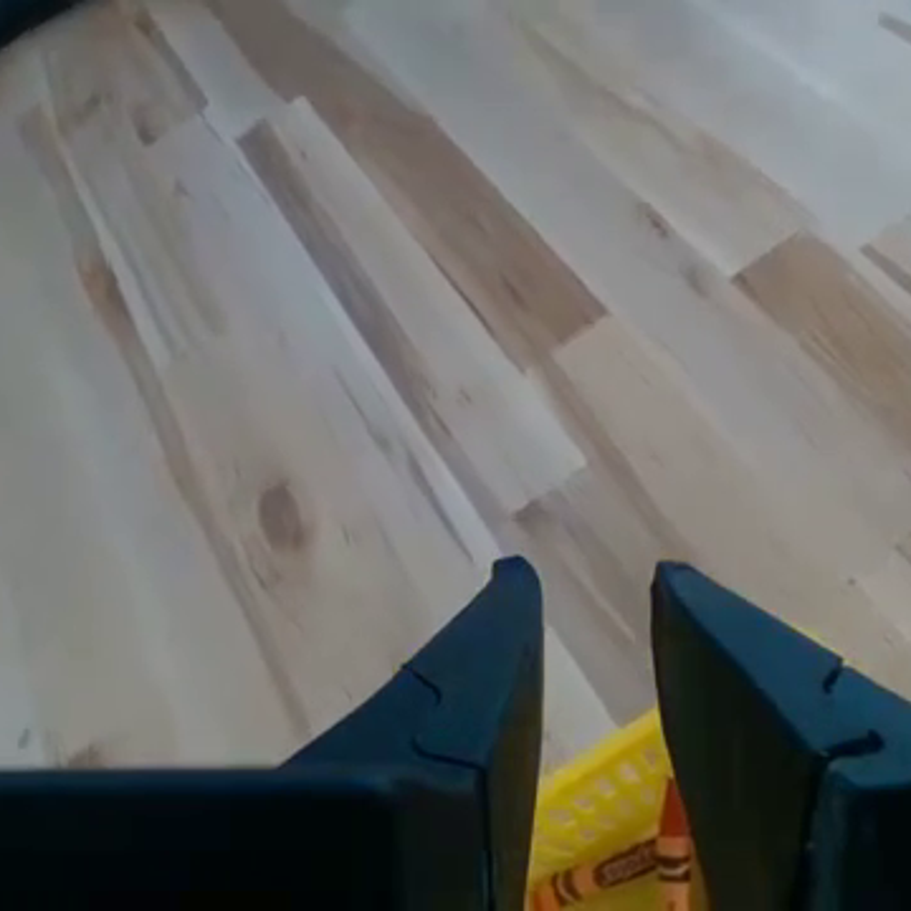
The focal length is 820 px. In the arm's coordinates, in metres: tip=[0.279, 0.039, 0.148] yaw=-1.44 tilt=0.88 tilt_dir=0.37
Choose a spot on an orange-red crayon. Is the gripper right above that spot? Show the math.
Orange-red crayon: pixel (618, 874)
Going straight down, the gripper lands at: (713, 756)
Error right in the picture ~ -0.028 m
Error up in the picture ~ -0.032 m
Picture right, in the arm's axes = (cos(yaw), sin(yaw)) = (cos(-1.44), sin(-1.44)) = (0.130, -0.991)
Picture up, in the arm's axes = (-sin(yaw), cos(yaw)) = (0.991, 0.130)
Move = error right * picture right + error up * picture up = -0.028 * (0.130, -0.991) + (-0.032) * (0.991, 0.130) = (-0.035, 0.024) m
New position = tip + move = (0.279, 0.039) + (-0.035, 0.024) = (0.244, 0.063) m
Distance to move = sqrt((-0.035)**2 + 0.024**2) = 0.042 m
Lined up (within 0.02 m)? 0.042 >= 0.02, so no
